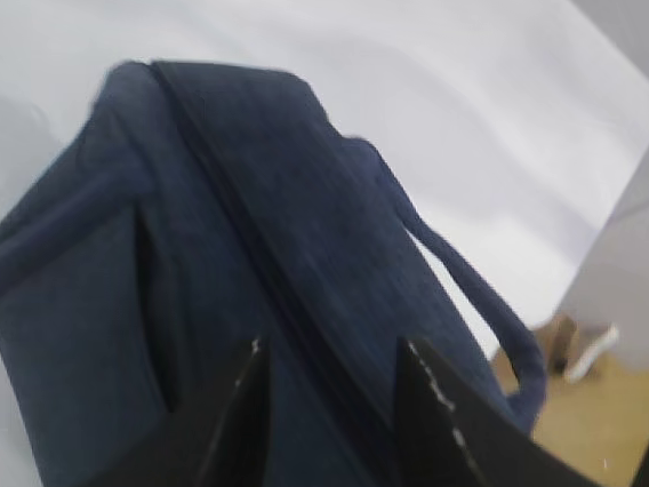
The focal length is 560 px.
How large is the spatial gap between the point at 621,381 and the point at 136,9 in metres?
1.60

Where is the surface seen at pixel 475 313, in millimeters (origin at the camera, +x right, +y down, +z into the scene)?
(111, 52, 416)

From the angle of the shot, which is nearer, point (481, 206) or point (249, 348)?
point (249, 348)

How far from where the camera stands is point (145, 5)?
0.40m

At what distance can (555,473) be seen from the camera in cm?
7.1

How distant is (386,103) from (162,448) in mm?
415

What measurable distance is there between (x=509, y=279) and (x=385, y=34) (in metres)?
0.23

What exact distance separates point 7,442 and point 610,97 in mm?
621

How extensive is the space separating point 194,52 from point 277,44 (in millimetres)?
69

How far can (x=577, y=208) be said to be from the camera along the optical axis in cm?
52.0

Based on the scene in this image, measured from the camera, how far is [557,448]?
1410 millimetres

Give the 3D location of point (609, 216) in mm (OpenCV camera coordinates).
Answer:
(271, -26, 539)

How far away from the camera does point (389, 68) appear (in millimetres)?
476

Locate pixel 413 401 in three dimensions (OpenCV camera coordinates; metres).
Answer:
(0.016, 0.028, 0.100)

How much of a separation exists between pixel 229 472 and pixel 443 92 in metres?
0.46

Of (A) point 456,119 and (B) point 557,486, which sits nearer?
(B) point 557,486

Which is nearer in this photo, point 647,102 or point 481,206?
point 481,206

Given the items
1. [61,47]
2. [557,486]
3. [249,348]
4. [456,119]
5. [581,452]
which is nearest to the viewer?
[557,486]

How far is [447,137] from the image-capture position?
476 mm

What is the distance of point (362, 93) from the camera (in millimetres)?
452

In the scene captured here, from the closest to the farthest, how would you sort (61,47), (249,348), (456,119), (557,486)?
(557,486)
(249,348)
(61,47)
(456,119)

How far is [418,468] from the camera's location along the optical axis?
98 millimetres

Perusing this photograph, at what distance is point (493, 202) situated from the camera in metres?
0.47
